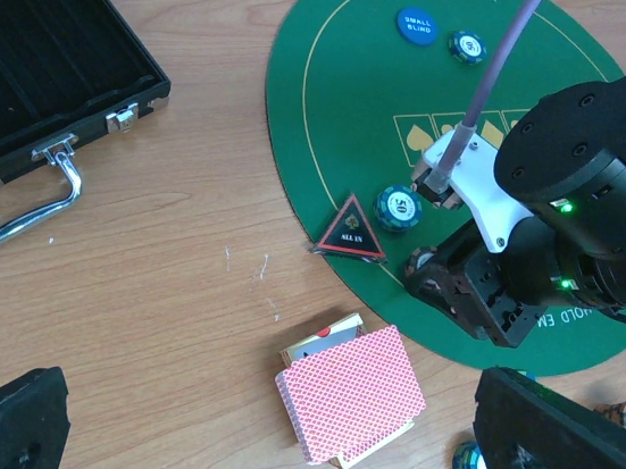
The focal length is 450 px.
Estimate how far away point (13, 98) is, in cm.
32.4
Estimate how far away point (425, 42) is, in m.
0.472
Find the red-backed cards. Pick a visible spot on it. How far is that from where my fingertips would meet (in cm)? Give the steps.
Where the fingertips would meet: pixel (271, 396), depth ≈ 9.5 cm
Red-backed cards: pixel (350, 392), depth ≈ 30.7 cm
Ahead = object depth - fingertip depth = 30.7 - 9.5 = 21.2 cm
Right of the fingertips ≈ 5.6 cm
Down from the fingertips ≈ 7.4 cm
Straight-line distance = sqrt(ahead^2 + right^2 + down^2) = sqrt(21.2^2 + 5.6^2 + 7.4^2) = 23.1 cm
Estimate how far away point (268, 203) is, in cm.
37.4
